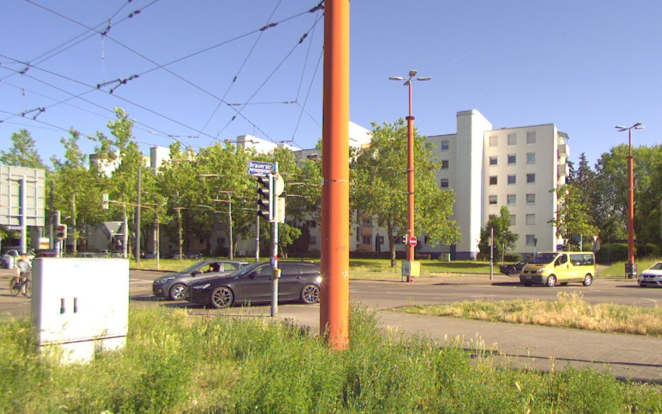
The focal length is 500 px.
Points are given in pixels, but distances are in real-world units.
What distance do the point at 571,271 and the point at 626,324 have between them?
19.6 m

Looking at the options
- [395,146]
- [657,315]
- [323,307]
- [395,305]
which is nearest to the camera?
[323,307]

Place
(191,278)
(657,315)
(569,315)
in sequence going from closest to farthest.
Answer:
(657,315)
(569,315)
(191,278)

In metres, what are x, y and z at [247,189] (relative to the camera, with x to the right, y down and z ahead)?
(-9.44, -1.85, 58.26)

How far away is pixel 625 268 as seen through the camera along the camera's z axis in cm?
4116

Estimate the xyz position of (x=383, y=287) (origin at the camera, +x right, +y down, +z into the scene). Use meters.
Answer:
(2.44, 3.55, 22.66)

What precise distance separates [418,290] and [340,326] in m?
13.7

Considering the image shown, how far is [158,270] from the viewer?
37.5 metres

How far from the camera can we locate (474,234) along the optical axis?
230 feet

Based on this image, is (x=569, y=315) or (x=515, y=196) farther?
(x=515, y=196)

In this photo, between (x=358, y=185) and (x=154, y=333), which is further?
(x=358, y=185)

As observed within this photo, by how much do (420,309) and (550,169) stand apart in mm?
62221

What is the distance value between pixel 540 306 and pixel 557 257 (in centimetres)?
1710

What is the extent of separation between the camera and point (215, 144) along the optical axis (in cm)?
6451

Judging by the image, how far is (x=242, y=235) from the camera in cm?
7647

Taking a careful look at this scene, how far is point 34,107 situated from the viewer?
49.4ft

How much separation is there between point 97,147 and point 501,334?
4380cm

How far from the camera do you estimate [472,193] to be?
69.8 m

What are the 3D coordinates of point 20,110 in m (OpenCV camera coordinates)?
(-8.93, -2.65, 15.34)

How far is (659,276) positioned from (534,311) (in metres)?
20.2

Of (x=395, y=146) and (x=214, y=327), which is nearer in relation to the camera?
(x=214, y=327)

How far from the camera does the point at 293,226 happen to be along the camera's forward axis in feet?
250

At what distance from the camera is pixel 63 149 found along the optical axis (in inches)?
2033
